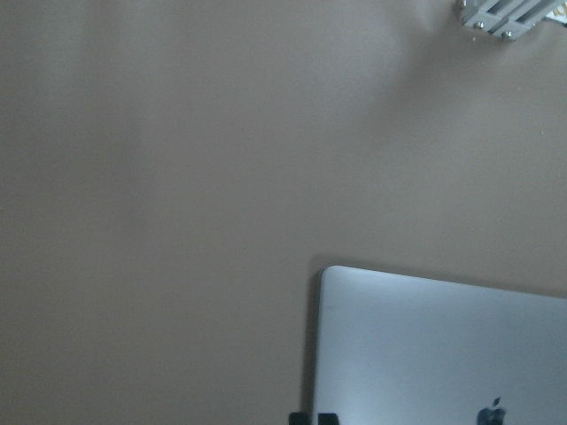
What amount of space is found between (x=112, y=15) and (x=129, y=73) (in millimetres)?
49

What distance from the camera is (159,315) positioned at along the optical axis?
0.297m

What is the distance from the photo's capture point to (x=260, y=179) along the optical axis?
0.331 metres

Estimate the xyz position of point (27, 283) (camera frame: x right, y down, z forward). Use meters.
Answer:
(-0.175, 0.047, 0.280)

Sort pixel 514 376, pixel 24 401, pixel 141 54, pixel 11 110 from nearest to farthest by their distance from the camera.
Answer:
pixel 24 401 < pixel 11 110 < pixel 141 54 < pixel 514 376

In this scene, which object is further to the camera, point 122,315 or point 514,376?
point 514,376

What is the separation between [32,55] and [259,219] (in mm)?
207

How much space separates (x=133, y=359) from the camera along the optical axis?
0.948 feet

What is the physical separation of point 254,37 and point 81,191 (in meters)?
0.187

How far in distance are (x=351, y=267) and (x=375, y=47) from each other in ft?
0.668

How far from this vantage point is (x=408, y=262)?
35.2 cm

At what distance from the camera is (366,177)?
1.165ft

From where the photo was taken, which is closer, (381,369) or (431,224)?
(381,369)

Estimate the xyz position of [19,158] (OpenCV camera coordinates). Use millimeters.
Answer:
(-187, -40, 290)

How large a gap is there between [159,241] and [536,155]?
363 millimetres

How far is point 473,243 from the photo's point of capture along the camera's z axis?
37.1 cm

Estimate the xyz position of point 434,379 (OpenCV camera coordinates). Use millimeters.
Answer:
(121, 133, 332)

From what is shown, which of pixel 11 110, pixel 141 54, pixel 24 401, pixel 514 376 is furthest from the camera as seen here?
pixel 514 376

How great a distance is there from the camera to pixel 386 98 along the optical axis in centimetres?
37.2

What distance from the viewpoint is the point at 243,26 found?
1.141ft

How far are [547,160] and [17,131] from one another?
465 millimetres

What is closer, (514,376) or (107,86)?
(107,86)

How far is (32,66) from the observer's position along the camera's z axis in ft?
0.989
